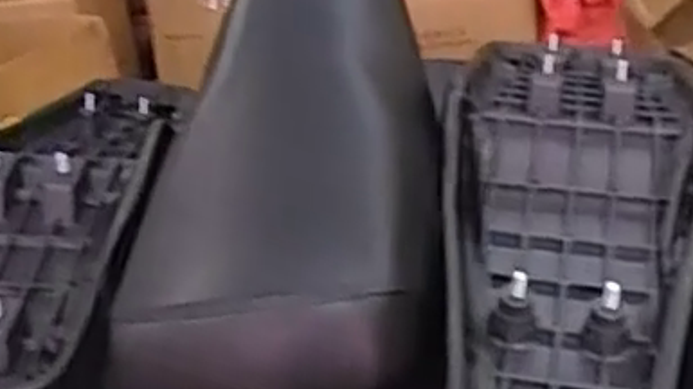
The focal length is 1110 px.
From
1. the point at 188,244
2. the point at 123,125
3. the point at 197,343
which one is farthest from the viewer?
the point at 123,125

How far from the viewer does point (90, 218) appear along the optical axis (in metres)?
0.743

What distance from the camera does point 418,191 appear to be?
2.144 ft

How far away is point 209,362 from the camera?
1.791 feet

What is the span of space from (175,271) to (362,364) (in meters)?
0.162

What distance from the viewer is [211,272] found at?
2.269 ft

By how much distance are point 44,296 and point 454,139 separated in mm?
276

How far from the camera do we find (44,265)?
708 mm

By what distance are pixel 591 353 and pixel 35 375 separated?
0.306m

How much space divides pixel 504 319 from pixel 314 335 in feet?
0.403

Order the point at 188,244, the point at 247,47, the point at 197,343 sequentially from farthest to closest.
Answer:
1. the point at 247,47
2. the point at 188,244
3. the point at 197,343

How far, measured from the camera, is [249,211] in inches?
29.53

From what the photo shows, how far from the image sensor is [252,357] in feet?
1.791

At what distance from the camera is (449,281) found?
62.0cm

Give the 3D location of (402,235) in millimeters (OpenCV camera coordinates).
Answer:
(30, 22, 601)

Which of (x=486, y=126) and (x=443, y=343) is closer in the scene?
(x=443, y=343)

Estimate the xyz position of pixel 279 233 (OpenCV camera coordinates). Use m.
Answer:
(-0.046, 0.027, 0.766)

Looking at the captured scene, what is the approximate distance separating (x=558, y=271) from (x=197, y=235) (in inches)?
8.78

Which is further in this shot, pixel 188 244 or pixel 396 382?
pixel 188 244

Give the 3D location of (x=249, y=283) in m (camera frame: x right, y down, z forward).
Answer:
(-0.063, 0.058, 0.722)

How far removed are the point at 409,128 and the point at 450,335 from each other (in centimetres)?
15.5

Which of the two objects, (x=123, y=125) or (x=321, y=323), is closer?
(x=321, y=323)

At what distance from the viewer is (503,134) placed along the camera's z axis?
2.445ft
